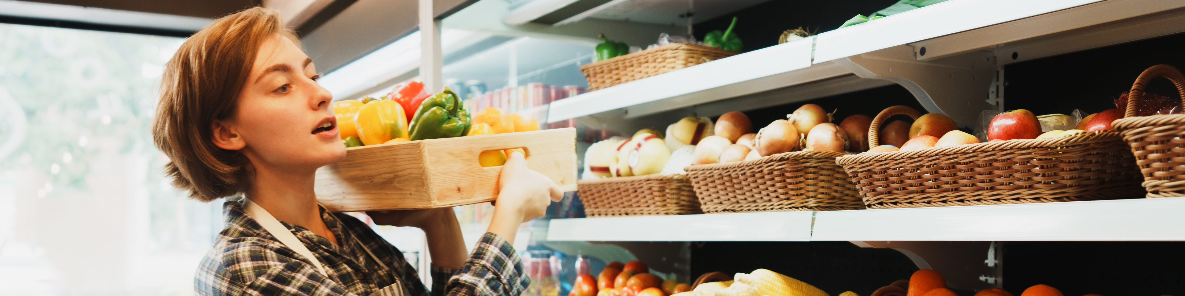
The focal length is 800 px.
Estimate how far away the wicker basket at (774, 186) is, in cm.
162.2
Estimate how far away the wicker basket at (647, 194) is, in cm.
207.4
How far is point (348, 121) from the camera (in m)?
1.469
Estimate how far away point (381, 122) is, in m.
1.391
